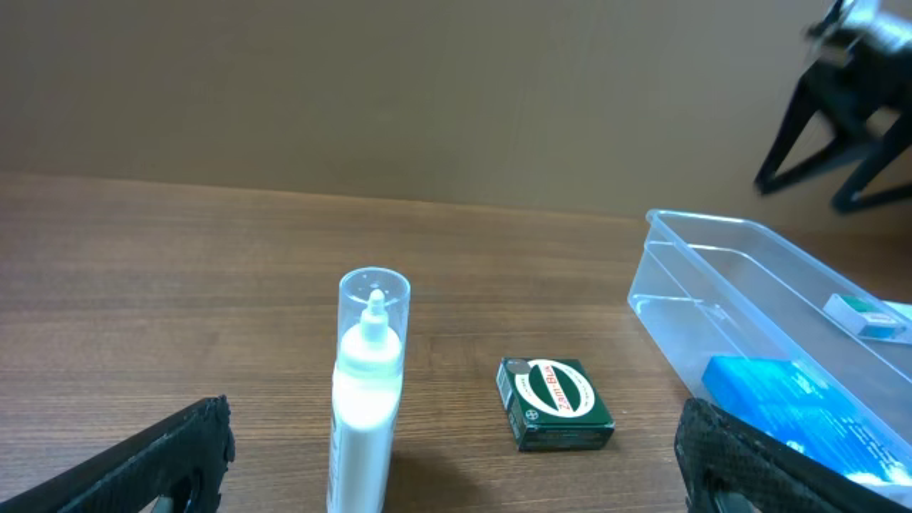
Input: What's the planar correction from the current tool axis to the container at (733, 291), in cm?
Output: right 19.8 cm, then down 9.5 cm
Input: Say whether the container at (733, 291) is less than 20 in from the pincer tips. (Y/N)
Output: Y
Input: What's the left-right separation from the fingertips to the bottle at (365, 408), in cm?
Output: left 3.5 cm
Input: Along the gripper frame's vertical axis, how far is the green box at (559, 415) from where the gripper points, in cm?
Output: down 15.2 cm
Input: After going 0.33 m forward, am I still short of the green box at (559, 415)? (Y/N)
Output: N
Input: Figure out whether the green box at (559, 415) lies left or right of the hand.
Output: right
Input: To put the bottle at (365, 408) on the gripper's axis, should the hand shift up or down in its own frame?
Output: down
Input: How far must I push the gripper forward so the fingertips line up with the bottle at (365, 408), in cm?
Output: roughly 6.5 cm
